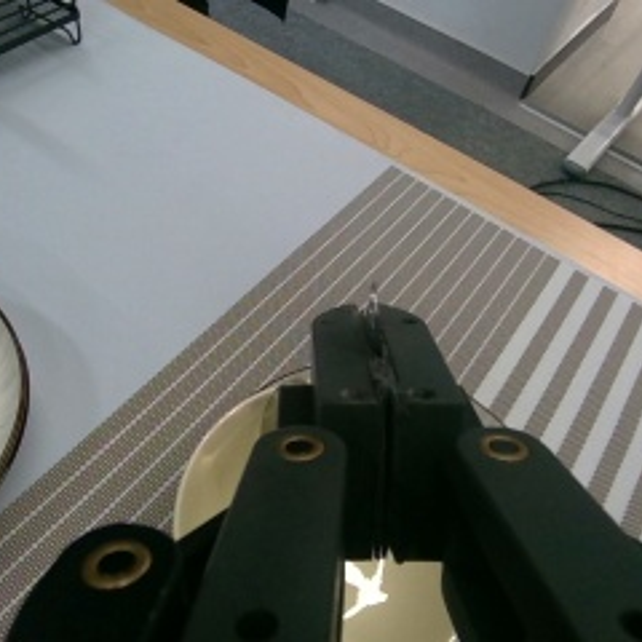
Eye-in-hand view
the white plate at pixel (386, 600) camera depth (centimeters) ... 27
